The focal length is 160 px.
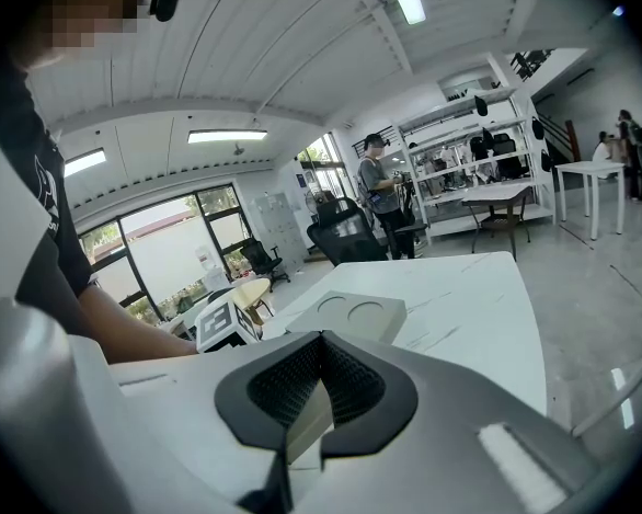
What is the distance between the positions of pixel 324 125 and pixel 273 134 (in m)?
1.071

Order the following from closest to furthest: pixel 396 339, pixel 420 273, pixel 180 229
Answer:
pixel 396 339
pixel 420 273
pixel 180 229

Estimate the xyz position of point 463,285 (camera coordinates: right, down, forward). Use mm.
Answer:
(362, 75, 339)

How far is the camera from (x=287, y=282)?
10.876ft

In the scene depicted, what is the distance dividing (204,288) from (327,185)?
15.771ft

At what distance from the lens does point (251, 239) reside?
3580mm

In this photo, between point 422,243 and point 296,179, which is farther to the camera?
point 296,179

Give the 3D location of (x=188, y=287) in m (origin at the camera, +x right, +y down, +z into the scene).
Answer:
(-2.653, 0.630, 2.811)

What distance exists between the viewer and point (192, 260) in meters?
2.919

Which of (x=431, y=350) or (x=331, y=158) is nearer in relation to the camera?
(x=431, y=350)

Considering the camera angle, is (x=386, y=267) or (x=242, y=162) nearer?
(x=386, y=267)

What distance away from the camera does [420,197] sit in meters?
2.067

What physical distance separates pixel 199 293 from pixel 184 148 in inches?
106.54

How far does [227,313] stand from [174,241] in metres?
3.762

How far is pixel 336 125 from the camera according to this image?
291.0cm

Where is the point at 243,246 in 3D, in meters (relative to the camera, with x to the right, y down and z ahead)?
(-1.831, -0.254, 3.719)

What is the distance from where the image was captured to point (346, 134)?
6507 millimetres

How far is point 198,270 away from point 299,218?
2896 millimetres

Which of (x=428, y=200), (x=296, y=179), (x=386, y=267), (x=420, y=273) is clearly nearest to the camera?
(x=420, y=273)

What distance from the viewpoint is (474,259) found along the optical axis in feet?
1.308

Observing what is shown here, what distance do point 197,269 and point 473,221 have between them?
16.453 feet

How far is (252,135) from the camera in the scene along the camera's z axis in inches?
79.66

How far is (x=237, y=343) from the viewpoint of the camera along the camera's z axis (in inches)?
7.25
